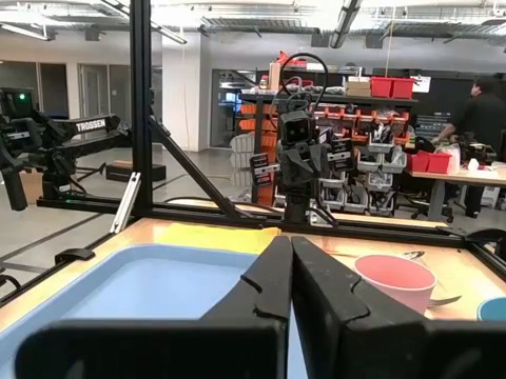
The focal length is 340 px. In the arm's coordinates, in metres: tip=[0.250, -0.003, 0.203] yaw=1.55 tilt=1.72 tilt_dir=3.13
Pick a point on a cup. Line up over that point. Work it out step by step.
Cup: pixel (399, 277)
Going straight down, the gripper lands: below the image
Gap right in the image ≈ 0.156 m
Gap up in the image ≈ 0.244 m
Image right, in the arm's axes = (cos(yaw), sin(yaw)) = (cos(1.55), sin(1.55)) = (0.021, 1.000)
Image up, in the arm's axes = (-sin(yaw), cos(yaw)) = (-1.000, 0.021)
Move = gap right · image right + gap up · image up = 0.156 · (0.021, 1.000) + 0.244 · (-1.000, 0.021) = (-0.241, 0.161) m
Goal = tip + move = (0.250, -0.003) + (-0.241, 0.161) = (0.009, 0.158) m
Length of the move = √((-0.241)² + 0.161²) = 0.290 m
Already lined up (within 0.02 m)? 0.290 ≥ 0.02, so no
